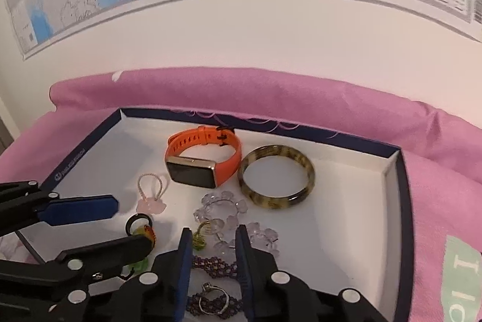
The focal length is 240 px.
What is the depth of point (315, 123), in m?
0.226
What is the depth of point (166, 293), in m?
0.073
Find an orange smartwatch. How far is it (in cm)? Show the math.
Position in the image: (192, 171)
Opposite edges: (165, 156), (241, 158)
Apparent size = sqrt((241 - 165)^2 + (158 - 156)^2) = 76 px
Physical size ≈ 6.1 cm
Depth = focal length * physical size / apparent size = 240 * 6.1 / 76 = 19.3 cm
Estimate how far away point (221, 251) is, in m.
0.147
